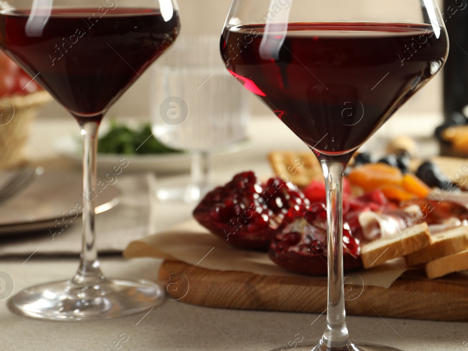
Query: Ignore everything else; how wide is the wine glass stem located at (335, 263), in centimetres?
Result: The wine glass stem located at (335, 263): about 0.8 cm.
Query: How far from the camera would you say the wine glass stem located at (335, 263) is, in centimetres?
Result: 55.6 cm.
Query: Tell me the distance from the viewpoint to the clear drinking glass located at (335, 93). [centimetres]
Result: The camera is 56.3 cm from the clear drinking glass located at (335, 93).
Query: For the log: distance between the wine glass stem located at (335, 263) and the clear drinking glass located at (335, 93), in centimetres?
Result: I get 8.0 cm.
